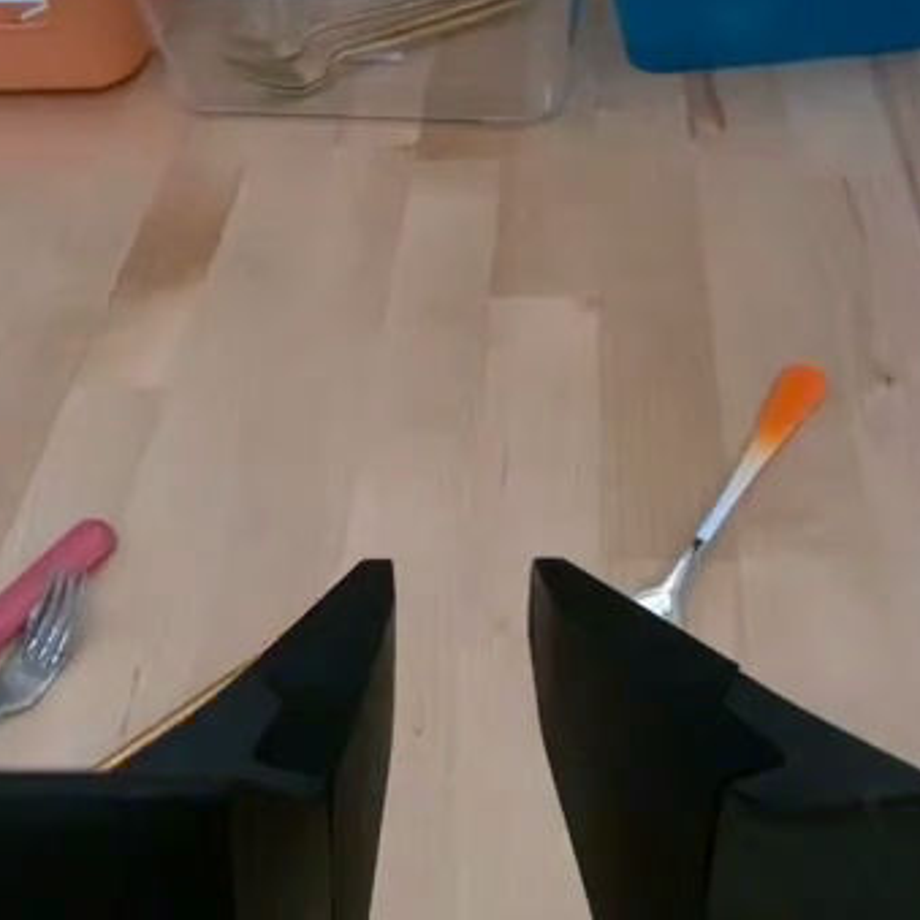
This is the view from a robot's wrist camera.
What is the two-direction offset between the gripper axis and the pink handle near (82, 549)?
Move 125 mm left and 102 mm down.
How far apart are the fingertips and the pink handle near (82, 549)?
Around 265 mm, I'd say.
